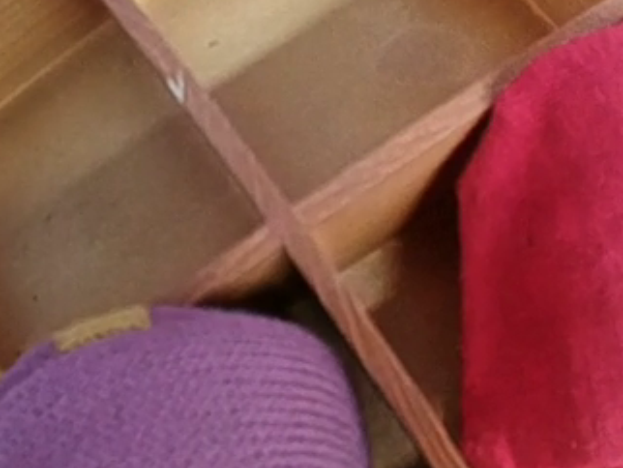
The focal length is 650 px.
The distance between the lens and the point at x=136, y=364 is 0.073 m.
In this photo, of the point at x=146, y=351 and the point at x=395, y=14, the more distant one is the point at x=395, y=14.
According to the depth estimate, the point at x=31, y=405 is 0.070 m from the camera.
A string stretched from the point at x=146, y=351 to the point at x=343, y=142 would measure 0.078 m.
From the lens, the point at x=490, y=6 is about 0.144 m away.
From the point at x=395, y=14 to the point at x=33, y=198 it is 0.095 m.
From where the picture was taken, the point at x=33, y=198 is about 0.145 m away.
